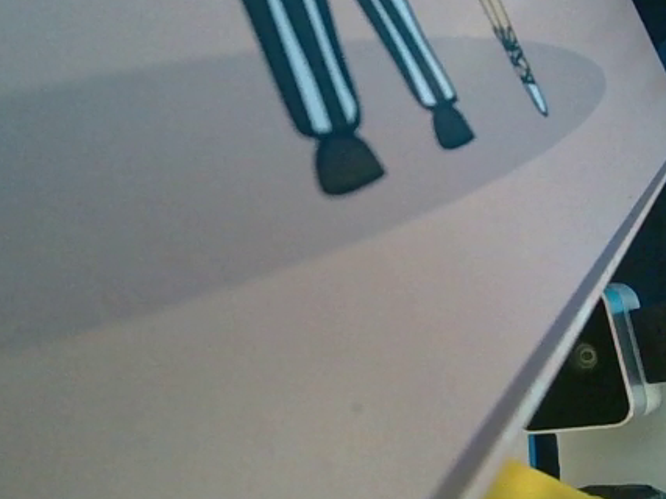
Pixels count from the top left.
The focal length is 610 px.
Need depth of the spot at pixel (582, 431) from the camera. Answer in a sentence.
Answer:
Looking through the camera, the spot at pixel (582, 431) is about 185 millimeters away.
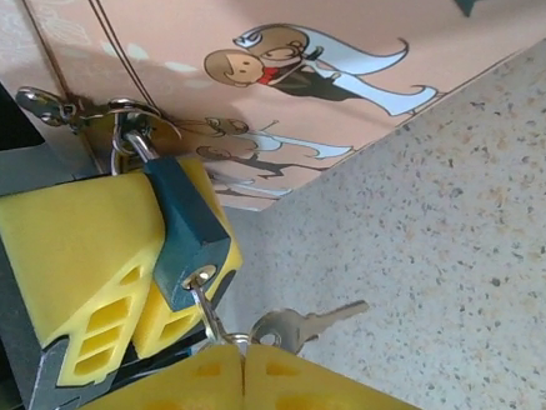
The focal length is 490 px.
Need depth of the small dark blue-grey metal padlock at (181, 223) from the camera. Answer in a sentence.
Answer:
Looking through the camera, the small dark blue-grey metal padlock at (181, 223) is about 95 millimeters away.
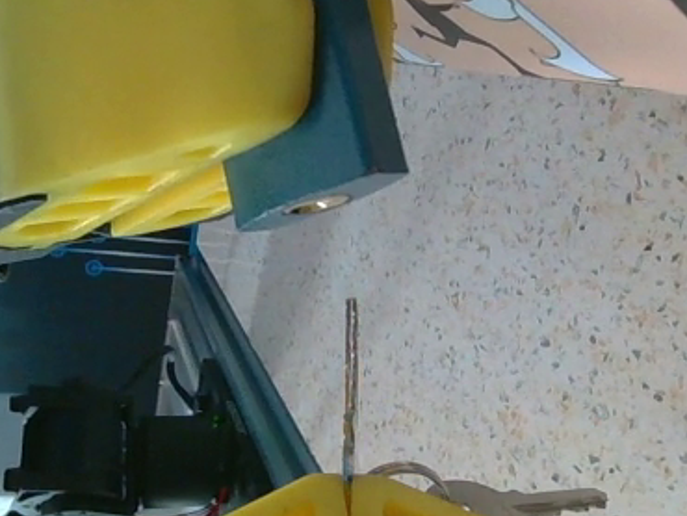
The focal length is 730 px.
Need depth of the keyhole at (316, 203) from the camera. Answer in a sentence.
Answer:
Looking through the camera, the keyhole at (316, 203) is about 83 millimeters away.
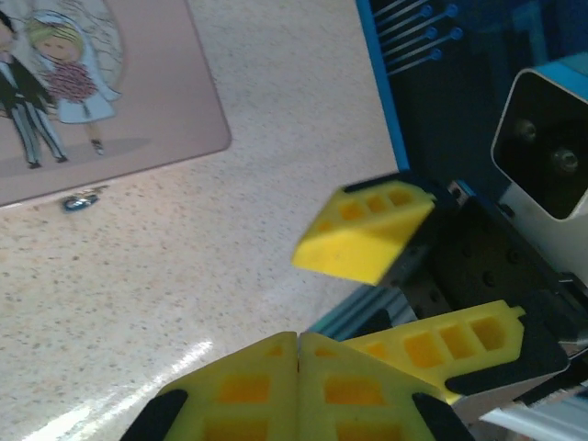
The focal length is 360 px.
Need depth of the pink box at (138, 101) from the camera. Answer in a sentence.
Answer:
Looking through the camera, the pink box at (138, 101) is about 256 millimeters away.
